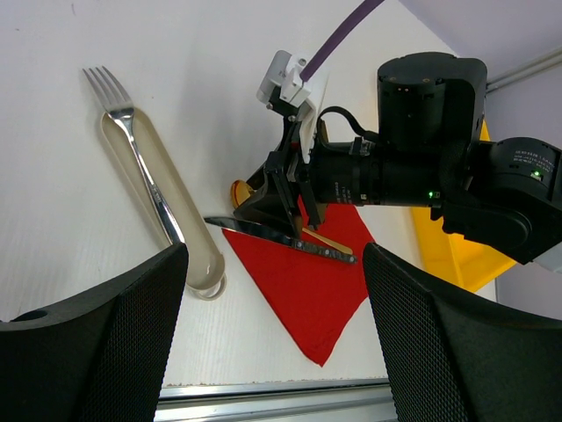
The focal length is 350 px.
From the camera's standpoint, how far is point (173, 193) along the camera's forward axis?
13.61 inches

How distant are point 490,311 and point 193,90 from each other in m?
0.37

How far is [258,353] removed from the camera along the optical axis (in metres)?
0.38

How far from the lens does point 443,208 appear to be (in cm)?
25.6

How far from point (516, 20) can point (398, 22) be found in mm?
284

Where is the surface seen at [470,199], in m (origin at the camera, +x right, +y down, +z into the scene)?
(0.134, -0.010, 0.244)

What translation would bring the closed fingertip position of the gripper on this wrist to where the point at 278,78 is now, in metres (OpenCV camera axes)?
(0.001, -0.114, 0.097)

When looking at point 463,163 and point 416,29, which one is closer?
point 463,163

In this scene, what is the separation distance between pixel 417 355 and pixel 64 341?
0.09 metres

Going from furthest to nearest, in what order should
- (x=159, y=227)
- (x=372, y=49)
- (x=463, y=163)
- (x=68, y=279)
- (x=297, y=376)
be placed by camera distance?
(x=372, y=49)
(x=297, y=376)
(x=159, y=227)
(x=68, y=279)
(x=463, y=163)

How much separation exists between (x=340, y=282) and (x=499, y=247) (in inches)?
9.29

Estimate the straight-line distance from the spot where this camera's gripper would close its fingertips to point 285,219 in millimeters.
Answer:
204

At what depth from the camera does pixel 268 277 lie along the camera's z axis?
15.70 inches

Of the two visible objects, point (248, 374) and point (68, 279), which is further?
point (248, 374)

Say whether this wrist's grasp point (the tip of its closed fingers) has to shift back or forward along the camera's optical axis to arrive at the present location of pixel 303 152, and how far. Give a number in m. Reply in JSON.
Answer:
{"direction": "forward", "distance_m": 0.134}

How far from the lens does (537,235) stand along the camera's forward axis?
235 millimetres

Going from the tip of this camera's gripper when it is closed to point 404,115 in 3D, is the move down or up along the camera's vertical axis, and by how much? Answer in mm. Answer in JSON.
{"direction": "up", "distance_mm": 86}

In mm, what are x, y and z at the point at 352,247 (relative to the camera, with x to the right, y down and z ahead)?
(100, 49, 487)

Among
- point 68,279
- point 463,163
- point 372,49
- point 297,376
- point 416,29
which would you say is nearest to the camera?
point 463,163

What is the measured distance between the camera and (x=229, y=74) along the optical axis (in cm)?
41.5

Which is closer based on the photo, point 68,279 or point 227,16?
point 68,279

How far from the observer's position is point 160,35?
0.37 m

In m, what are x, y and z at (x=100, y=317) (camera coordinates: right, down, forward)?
(-0.043, 0.025, 0.080)

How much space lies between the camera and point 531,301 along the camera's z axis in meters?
0.76

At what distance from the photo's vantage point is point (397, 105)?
0.24 metres

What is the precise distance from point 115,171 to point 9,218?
0.09 metres

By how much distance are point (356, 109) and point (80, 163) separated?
404 mm
